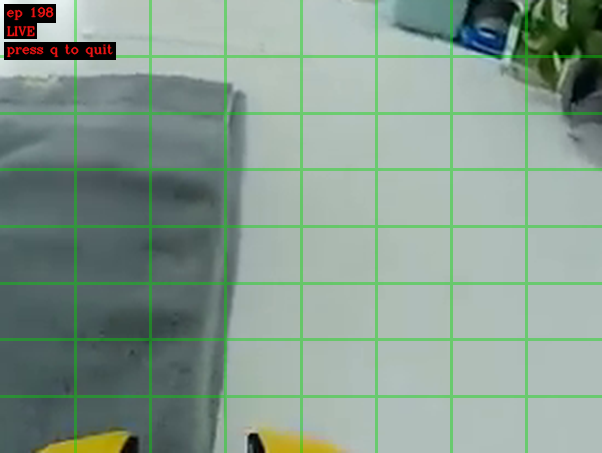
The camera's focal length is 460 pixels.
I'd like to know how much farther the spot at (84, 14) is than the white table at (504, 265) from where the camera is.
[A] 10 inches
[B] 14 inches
B
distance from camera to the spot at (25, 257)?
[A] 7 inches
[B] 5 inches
A
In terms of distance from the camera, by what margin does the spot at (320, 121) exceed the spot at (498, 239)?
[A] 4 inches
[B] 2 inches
A
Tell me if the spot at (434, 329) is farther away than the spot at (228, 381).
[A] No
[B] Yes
B
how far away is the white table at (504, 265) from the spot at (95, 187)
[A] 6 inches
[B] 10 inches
B
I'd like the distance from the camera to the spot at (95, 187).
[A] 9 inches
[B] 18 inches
A
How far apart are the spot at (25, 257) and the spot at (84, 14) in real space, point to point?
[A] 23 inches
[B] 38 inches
A
